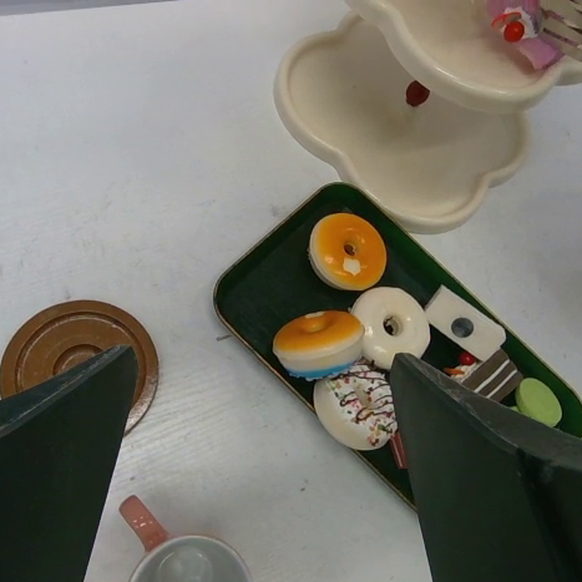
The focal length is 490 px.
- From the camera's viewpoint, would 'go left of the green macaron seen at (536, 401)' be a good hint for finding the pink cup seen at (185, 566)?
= yes
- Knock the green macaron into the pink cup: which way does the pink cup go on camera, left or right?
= left
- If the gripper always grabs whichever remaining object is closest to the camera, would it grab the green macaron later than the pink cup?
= yes
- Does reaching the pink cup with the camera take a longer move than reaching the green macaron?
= no
